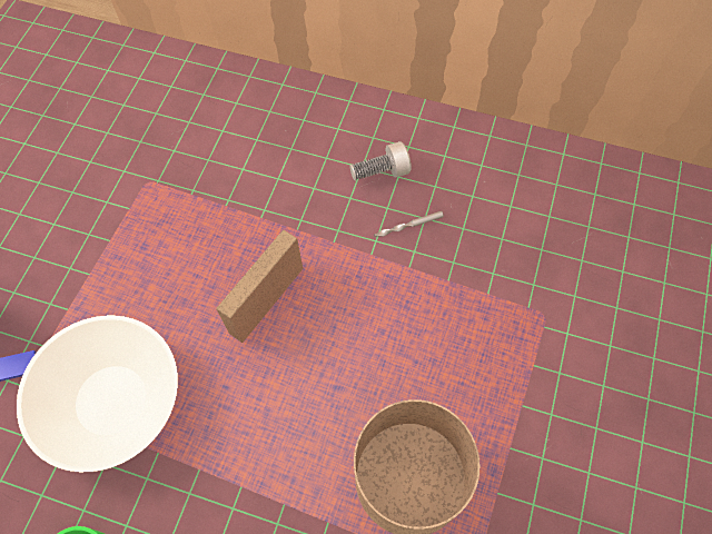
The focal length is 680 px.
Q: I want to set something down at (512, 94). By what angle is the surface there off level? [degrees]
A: 90
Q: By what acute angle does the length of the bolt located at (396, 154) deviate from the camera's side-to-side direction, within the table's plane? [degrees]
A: 19
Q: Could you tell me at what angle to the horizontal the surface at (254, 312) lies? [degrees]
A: 90
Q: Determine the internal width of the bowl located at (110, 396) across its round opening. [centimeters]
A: 14.3
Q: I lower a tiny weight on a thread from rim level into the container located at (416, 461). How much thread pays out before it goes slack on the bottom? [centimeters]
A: 8.4
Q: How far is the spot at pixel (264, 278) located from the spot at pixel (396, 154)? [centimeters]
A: 21.9
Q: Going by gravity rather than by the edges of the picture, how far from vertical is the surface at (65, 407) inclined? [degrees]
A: 48
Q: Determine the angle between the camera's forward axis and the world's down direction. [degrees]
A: 26
